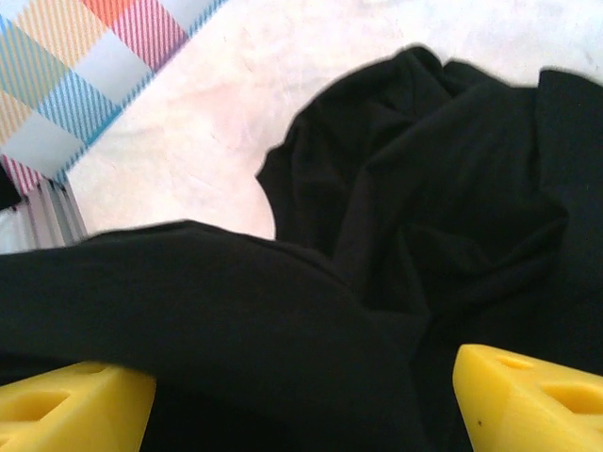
camera-to-point (56, 276) distance: 79 millimeters
point (176, 205) / point (19, 91) distance: 350 millimeters
depth difference (point (19, 91) farther than point (481, 171)): 327 millimeters
